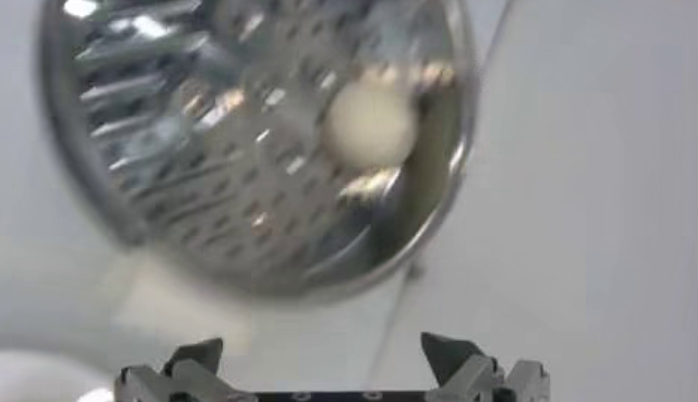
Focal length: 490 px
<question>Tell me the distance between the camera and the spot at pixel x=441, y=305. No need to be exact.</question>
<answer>roughly 58 centimeters</answer>
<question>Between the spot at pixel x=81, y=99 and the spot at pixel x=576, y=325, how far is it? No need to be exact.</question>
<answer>roughly 45 centimeters</answer>
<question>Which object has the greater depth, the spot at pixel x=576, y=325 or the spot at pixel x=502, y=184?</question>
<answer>the spot at pixel x=502, y=184</answer>
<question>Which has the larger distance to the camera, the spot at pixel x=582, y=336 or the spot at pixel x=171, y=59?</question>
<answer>the spot at pixel x=582, y=336</answer>
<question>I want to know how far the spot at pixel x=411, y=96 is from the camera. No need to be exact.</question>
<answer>roughly 40 centimeters</answer>
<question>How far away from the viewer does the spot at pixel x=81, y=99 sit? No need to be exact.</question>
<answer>roughly 29 centimeters</answer>
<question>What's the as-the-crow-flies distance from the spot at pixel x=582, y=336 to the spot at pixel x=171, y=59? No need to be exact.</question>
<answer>roughly 42 centimeters</answer>
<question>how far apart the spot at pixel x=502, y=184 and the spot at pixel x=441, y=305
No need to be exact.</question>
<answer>roughly 17 centimeters</answer>
